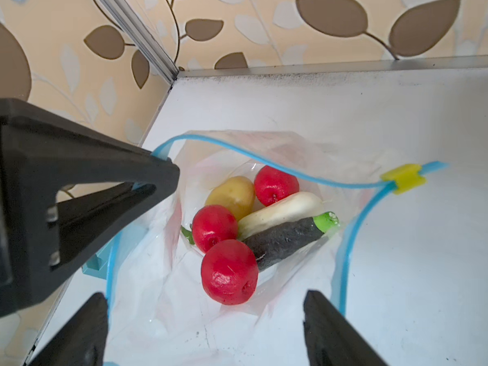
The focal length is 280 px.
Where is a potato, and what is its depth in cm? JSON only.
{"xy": [232, 194], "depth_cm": 39.4}
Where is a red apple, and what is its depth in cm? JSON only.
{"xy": [276, 184], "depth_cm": 36.8}
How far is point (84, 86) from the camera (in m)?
0.605
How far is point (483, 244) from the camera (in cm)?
28.0
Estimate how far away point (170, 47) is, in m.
0.689
